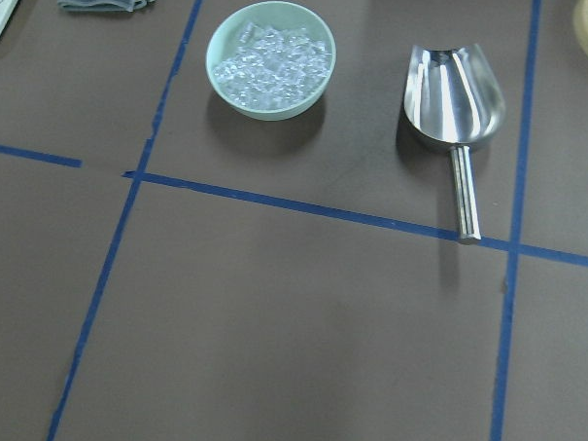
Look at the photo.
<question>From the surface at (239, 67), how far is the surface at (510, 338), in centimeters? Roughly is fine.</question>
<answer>39 cm</answer>
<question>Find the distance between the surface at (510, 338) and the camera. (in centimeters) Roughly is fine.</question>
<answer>43 cm</answer>
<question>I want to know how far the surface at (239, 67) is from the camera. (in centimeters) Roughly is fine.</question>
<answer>49 cm</answer>
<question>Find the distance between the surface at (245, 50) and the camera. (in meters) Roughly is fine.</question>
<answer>0.49 m</answer>
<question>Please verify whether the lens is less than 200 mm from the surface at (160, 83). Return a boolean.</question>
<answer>False</answer>
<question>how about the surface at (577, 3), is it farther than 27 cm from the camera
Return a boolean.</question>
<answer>True</answer>
